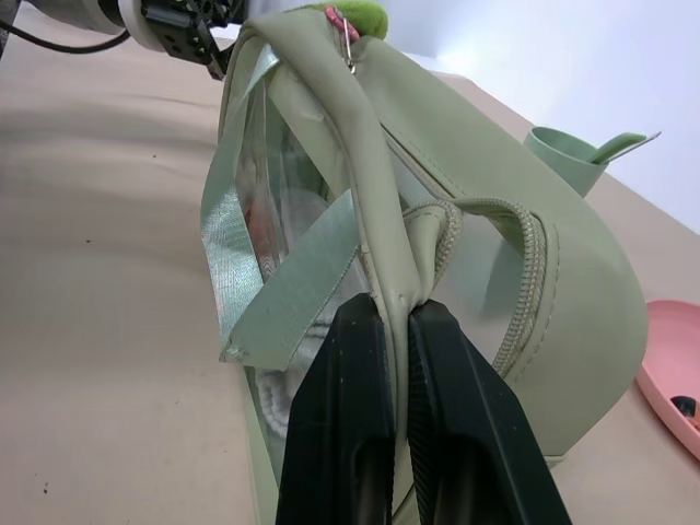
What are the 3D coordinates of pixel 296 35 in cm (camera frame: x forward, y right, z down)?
(17.1, -1.9, -9.0)

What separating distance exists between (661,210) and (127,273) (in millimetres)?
662

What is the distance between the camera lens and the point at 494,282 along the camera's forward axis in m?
0.107

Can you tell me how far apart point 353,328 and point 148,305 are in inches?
8.11

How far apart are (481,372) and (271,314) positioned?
75mm

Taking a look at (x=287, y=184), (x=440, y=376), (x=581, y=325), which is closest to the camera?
(x=440, y=376)

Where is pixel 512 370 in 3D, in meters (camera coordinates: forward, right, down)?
(0.094, 0.037, 0.024)

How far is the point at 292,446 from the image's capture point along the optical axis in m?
0.061

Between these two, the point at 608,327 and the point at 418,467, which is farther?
the point at 608,327

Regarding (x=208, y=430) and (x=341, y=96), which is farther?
(x=208, y=430)

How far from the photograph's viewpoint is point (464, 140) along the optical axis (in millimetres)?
135

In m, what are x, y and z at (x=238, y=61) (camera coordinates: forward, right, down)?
(0.209, -0.051, -0.098)

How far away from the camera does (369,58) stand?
187mm

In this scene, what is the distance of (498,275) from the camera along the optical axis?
4.22 inches

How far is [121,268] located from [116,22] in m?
0.171

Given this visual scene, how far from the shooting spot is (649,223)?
55.0 centimetres

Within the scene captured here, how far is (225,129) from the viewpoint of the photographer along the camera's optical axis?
0.213 m

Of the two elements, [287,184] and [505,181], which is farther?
[287,184]

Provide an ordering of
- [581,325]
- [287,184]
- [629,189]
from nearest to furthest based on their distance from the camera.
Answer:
1. [581,325]
2. [287,184]
3. [629,189]

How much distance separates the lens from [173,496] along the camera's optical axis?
0.174m

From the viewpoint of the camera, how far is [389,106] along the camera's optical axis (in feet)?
0.521

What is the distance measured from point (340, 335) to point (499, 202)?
0.187 feet

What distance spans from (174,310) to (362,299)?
191mm
